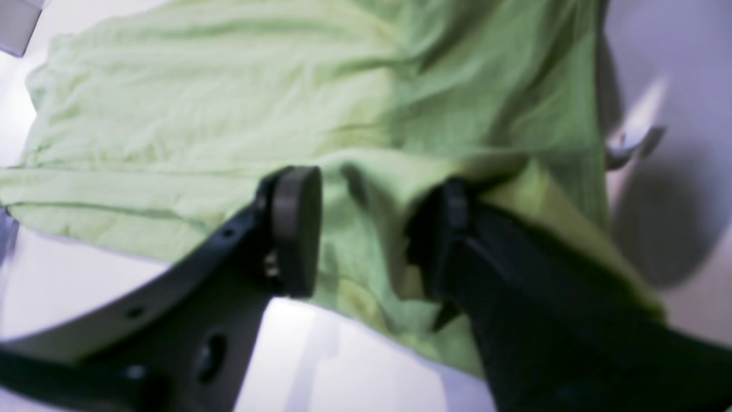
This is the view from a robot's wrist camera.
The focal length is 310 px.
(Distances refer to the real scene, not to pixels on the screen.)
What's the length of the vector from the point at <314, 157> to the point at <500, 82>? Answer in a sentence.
I get 0.115 m.
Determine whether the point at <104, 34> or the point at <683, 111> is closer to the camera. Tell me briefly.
The point at <683, 111>, I think.
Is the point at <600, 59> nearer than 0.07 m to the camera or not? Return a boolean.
false
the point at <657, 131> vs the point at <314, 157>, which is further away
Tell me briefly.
Probably the point at <314, 157>.
